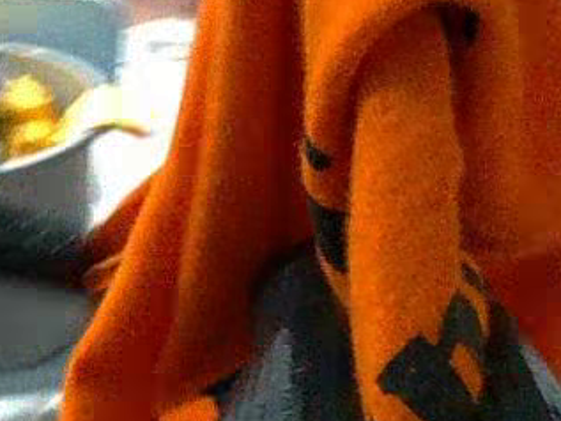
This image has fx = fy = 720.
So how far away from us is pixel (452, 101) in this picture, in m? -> It's 0.063 metres away.
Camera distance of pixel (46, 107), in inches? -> 36.6 inches.
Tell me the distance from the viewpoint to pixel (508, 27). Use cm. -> 6.6 centimetres or so.
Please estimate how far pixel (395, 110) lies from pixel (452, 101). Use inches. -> 0.2 inches or so.
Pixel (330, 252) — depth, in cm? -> Maybe 6.9 centimetres.
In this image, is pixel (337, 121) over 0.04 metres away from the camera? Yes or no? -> Yes
